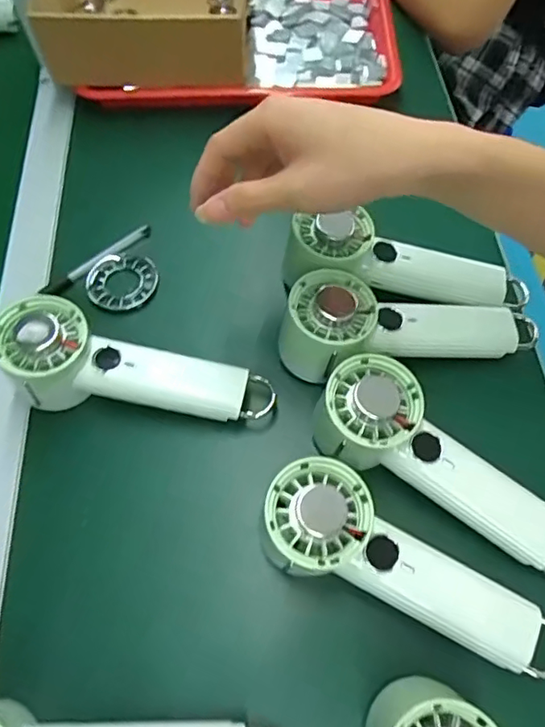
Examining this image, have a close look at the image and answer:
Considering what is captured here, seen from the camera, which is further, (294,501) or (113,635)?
(113,635)

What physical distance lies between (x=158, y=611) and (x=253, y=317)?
0.264m

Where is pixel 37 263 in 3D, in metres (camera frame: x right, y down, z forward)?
(-0.205, -0.087, 0.484)

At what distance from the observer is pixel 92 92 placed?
554 millimetres

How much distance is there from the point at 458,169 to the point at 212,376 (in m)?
0.213

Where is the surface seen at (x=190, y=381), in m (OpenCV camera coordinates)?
(-0.059, 0.013, 0.397)

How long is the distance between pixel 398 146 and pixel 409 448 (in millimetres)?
184

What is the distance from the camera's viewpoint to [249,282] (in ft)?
1.708

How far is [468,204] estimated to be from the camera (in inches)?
13.03

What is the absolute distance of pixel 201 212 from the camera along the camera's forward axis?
34.0 centimetres

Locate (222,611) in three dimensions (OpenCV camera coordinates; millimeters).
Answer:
(-42, 210, 458)

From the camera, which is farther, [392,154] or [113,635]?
[113,635]

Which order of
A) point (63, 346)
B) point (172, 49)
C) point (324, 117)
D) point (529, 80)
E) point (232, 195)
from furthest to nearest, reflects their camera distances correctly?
point (529, 80) > point (172, 49) > point (63, 346) > point (232, 195) > point (324, 117)

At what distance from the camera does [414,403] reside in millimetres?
355

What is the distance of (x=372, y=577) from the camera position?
0.322 m

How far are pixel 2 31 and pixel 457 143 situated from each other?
0.601 metres

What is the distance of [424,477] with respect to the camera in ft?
1.155

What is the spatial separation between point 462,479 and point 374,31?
1.751ft

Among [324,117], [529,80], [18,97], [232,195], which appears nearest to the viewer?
[324,117]

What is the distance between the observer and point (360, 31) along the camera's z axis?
0.619m

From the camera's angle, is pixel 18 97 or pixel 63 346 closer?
pixel 63 346

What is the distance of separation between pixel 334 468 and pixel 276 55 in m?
0.472

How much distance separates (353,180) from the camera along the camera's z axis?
0.307 m
